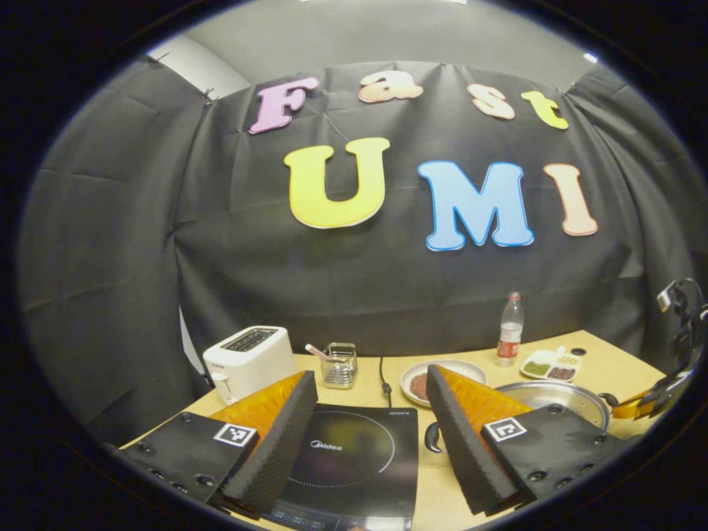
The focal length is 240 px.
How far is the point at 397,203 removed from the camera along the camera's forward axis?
66.6 cm

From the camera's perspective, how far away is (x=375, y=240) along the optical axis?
67.9 centimetres

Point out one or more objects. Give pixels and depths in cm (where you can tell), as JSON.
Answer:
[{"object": "small black loop handle", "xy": [434, 437]}, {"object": "wire basket", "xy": [338, 365]}, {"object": "cooktop", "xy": [349, 450]}, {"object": "white toaster", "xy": [246, 361], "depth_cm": 40.6}]

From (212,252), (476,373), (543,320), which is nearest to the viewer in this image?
(476,373)

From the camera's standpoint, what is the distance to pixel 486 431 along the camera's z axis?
58 millimetres

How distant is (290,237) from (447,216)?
0.478 meters

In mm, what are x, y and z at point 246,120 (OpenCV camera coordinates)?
(-478, -720, 767)

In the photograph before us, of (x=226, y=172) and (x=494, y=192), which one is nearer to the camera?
(x=494, y=192)

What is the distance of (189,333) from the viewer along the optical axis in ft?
2.519

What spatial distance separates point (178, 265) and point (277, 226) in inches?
18.64

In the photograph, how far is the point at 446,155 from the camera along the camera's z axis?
0.644 metres

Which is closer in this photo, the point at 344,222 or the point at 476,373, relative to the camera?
the point at 476,373

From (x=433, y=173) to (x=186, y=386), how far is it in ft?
4.020

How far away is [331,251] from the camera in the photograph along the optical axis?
693 millimetres

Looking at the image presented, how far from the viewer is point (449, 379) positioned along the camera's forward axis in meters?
0.118

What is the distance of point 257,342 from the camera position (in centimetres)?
48.3

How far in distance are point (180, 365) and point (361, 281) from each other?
30.70 inches

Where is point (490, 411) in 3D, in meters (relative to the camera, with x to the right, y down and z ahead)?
(0.062, 0.077, 0.075)
